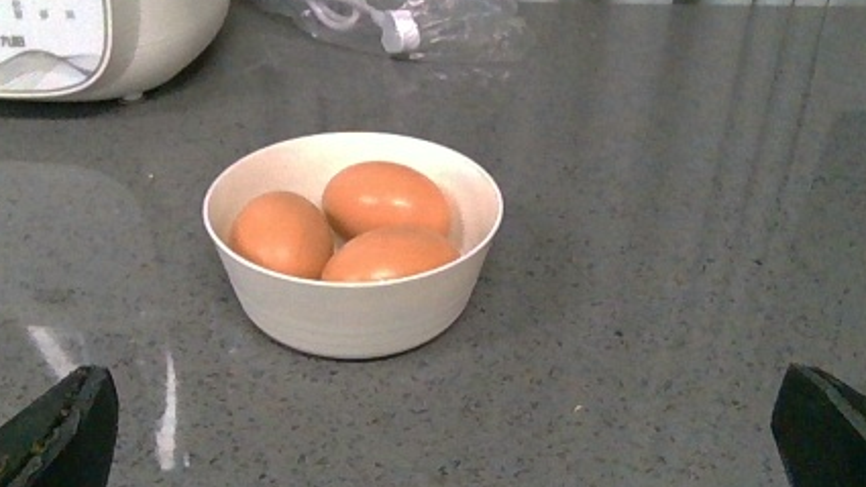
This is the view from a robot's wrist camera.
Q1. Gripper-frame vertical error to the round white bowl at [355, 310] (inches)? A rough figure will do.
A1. down by 4

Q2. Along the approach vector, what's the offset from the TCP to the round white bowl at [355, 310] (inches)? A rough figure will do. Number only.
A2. 6

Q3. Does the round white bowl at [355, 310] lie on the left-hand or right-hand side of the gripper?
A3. left

